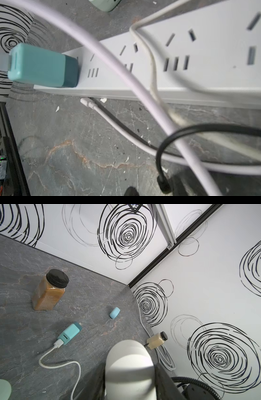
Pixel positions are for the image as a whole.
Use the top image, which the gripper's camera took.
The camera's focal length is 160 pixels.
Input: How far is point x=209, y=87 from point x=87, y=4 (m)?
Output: 0.278 m
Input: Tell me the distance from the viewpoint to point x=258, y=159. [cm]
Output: 6.2 cm
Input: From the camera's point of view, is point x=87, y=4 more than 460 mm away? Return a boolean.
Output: false
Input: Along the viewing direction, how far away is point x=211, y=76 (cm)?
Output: 7.5 cm
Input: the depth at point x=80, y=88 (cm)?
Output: 17.3 cm
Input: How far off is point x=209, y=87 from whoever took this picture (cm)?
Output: 7.3 cm
